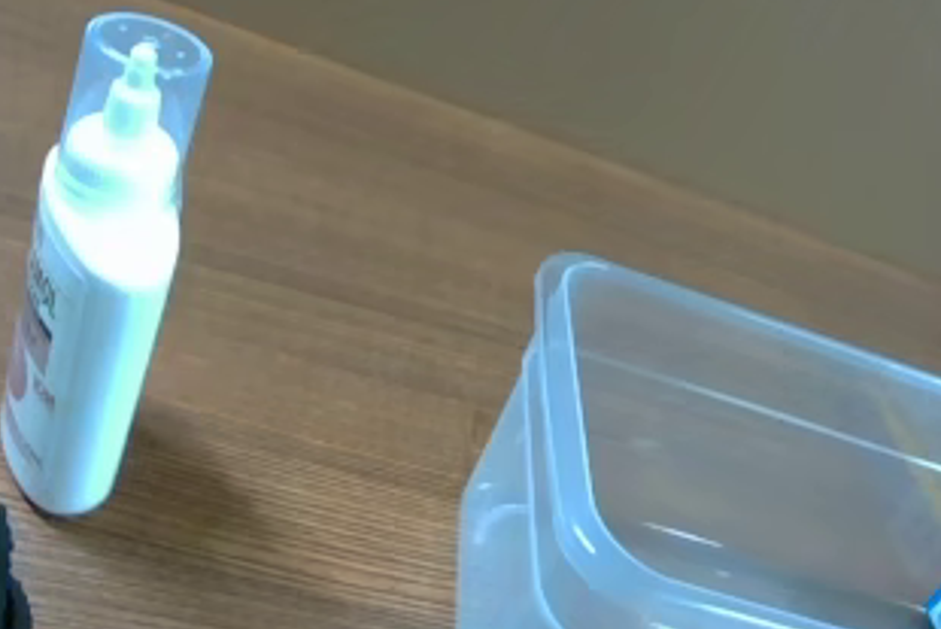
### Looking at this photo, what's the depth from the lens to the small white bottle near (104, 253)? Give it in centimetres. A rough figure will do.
I'd estimate 24 centimetres.

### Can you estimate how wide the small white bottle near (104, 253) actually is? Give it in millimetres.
About 34 millimetres, judging by the image.

